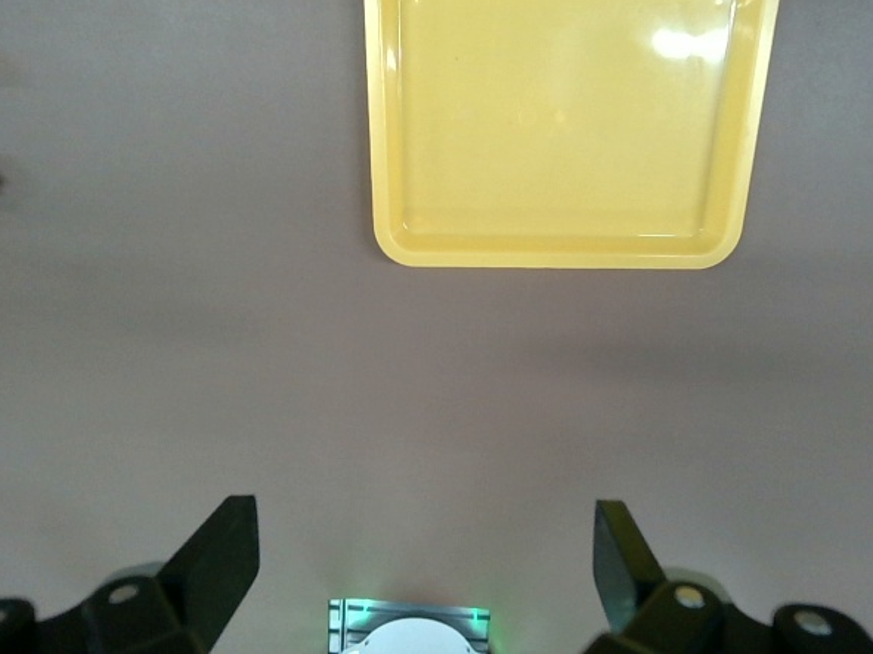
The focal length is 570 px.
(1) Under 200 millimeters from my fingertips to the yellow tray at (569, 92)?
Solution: no
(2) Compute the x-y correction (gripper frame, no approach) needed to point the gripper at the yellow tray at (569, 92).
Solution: 103 millimeters to the right and 204 millimeters up
